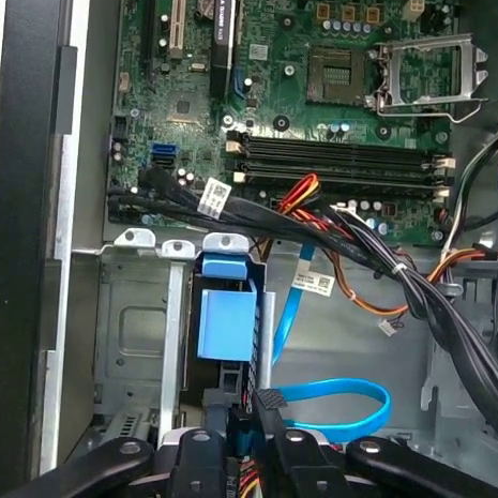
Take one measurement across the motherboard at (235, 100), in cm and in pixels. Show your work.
Actual span ≈ 23.4 cm
Edges: (115, 93), (449, 115)
Apparent span = √((449 − 115)² + (115 − 93)²) = 335 px
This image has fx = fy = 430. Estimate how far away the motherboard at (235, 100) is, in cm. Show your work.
Distance from the camera = focal length × actual span ÷ apparent span = 430 × 23.4 ÷ 335 = 30.0 cm
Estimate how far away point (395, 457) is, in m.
0.103
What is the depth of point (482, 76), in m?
0.282
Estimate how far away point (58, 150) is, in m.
0.149
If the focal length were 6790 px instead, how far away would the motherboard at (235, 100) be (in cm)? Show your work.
Distance from the camera = focal length × actual span ÷ apparent span = 6790 × 23.4 ÷ 335 = 474.3 cm
